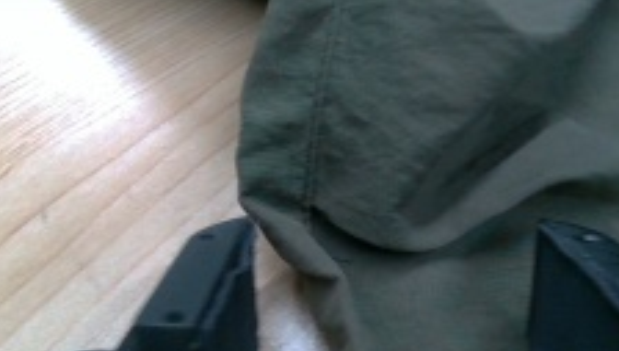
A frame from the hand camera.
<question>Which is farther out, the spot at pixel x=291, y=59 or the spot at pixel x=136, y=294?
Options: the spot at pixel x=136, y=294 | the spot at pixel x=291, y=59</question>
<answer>the spot at pixel x=136, y=294</answer>
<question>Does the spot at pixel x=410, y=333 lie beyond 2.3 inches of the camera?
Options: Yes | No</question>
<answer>Yes</answer>
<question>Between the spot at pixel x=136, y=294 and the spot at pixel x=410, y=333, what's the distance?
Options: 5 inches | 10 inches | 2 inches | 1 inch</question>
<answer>2 inches</answer>
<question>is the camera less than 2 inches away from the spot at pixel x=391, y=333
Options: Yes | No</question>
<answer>No</answer>
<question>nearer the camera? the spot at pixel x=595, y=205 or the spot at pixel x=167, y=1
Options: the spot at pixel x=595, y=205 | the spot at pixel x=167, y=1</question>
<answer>the spot at pixel x=595, y=205</answer>
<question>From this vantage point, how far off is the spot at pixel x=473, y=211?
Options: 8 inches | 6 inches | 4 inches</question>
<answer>4 inches</answer>
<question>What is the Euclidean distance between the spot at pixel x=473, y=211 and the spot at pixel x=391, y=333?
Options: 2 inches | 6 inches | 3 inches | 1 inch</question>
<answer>1 inch</answer>
